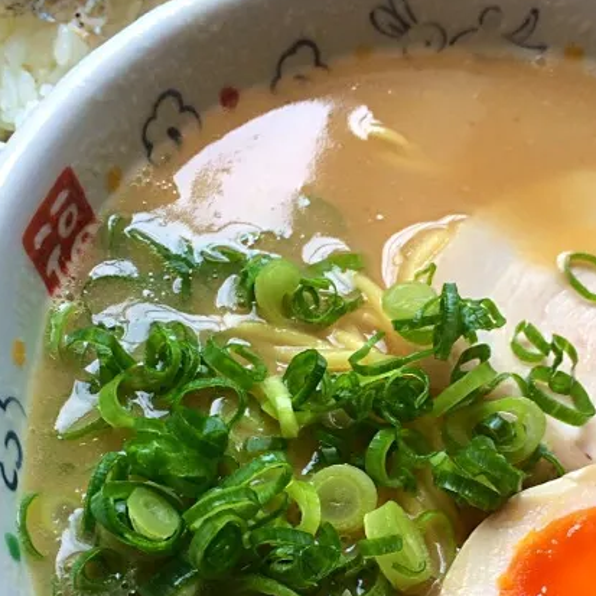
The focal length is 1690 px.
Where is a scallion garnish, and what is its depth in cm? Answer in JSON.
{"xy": [298, 443], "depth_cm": 27.0}
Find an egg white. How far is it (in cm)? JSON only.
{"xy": [573, 494], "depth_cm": 26.8}
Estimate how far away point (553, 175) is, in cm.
31.0
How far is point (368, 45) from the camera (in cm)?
31.1
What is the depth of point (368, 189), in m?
0.301
